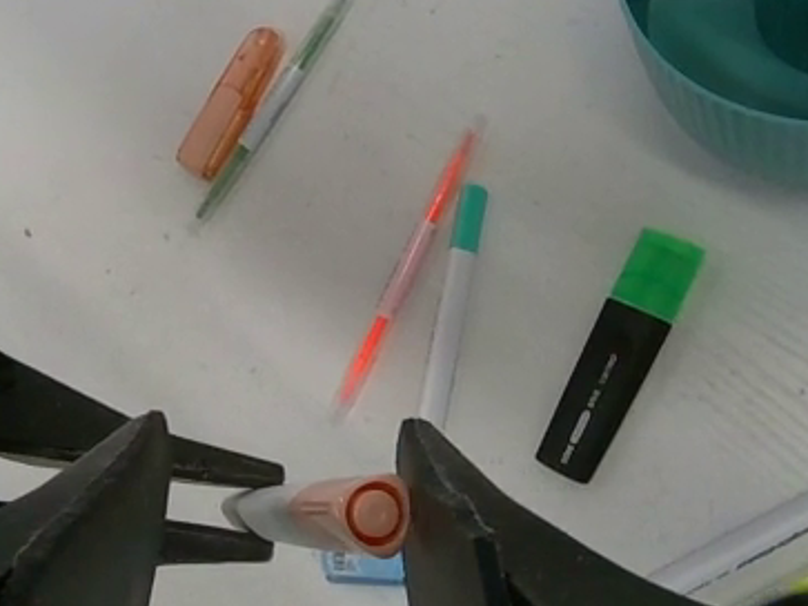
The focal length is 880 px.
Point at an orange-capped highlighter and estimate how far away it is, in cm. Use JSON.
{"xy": [237, 94], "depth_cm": 45.5}
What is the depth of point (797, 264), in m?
0.334
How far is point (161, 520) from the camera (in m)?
0.145
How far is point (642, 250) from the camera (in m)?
0.349
